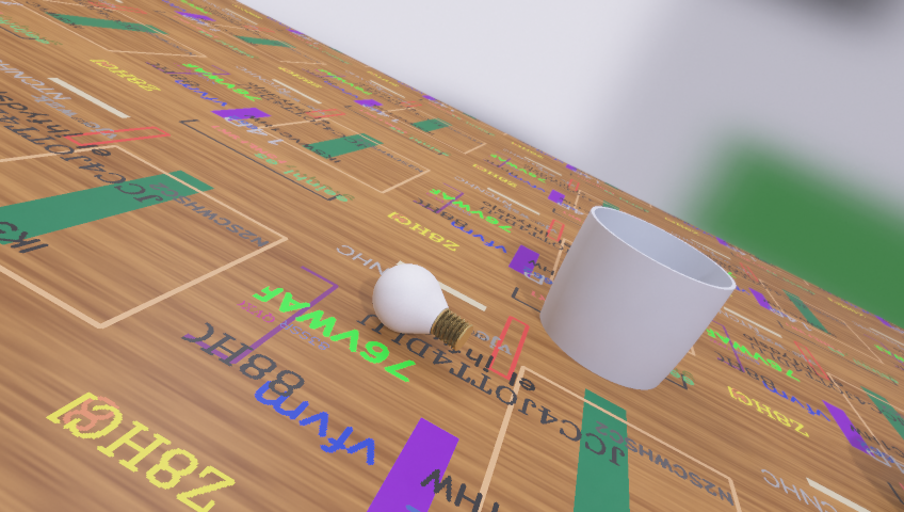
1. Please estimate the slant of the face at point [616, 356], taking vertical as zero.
5°
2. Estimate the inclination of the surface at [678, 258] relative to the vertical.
0°
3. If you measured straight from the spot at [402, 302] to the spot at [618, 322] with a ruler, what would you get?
5.6 inches
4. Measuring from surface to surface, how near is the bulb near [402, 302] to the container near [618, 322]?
3.7 inches
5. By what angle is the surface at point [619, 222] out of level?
90°
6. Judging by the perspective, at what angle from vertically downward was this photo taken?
68°
